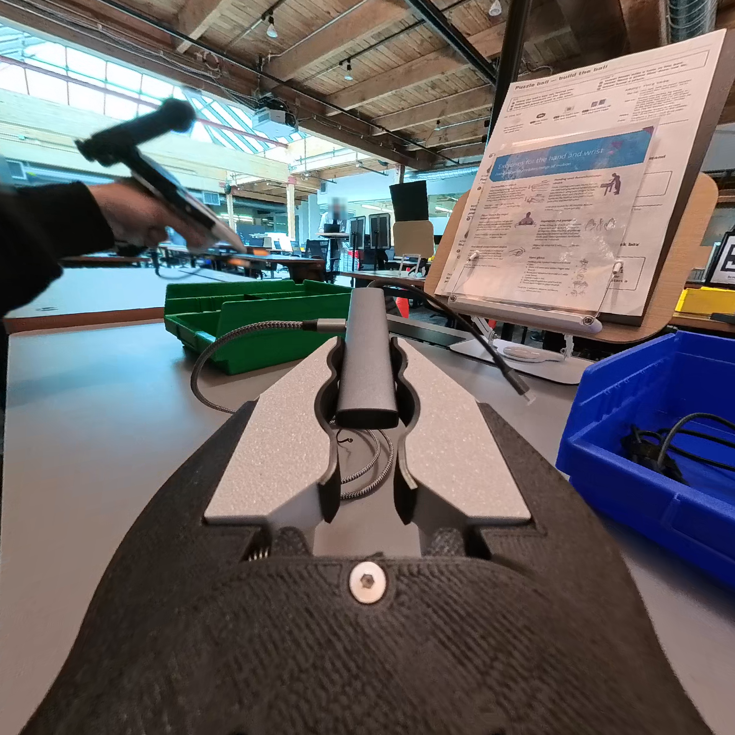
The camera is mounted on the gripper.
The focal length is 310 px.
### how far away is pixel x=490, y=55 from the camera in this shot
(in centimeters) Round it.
382 cm

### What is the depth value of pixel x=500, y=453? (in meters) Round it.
0.08 m

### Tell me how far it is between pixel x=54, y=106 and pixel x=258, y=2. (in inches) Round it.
141 in

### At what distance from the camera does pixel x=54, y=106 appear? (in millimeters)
4562 mm

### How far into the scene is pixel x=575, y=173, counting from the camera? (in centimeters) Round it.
46 cm

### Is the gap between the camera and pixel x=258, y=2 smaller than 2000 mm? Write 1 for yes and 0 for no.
0

